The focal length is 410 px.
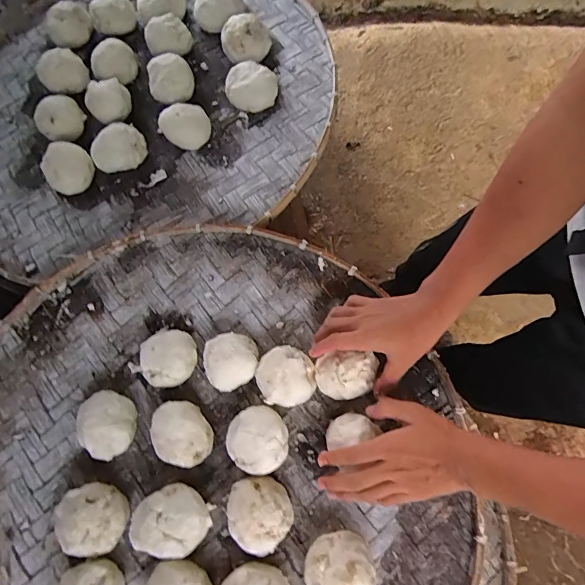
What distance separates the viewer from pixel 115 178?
26.47 inches

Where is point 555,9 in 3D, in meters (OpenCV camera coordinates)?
(0.975, -1.047, 1.508)

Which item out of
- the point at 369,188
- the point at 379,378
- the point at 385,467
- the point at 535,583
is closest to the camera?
the point at 385,467

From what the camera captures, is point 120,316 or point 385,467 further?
point 120,316

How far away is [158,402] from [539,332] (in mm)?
568

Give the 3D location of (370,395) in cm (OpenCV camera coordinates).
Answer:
(10.2, 13.4, 54.4)

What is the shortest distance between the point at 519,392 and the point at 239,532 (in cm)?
44.6

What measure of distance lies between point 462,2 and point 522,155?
1.613 metres

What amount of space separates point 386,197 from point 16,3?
3.411 ft

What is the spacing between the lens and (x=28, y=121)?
726mm

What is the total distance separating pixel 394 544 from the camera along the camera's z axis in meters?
0.527

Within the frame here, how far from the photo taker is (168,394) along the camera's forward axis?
57.7cm

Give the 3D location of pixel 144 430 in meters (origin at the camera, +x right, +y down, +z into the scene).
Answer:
(-0.204, 0.190, 0.571)

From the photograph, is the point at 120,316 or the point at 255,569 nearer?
the point at 255,569

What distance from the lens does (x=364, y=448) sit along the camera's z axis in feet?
1.571

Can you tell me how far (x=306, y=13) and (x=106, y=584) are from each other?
912 millimetres

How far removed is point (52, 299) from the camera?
1.952 ft

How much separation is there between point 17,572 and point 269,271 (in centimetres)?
50.6

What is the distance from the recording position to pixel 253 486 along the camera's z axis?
1.664 feet

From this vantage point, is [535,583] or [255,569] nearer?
[255,569]

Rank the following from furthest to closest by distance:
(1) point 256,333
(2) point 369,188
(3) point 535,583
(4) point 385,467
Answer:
1. (2) point 369,188
2. (3) point 535,583
3. (1) point 256,333
4. (4) point 385,467

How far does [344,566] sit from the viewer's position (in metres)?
0.468

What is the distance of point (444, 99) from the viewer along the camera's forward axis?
1397 millimetres
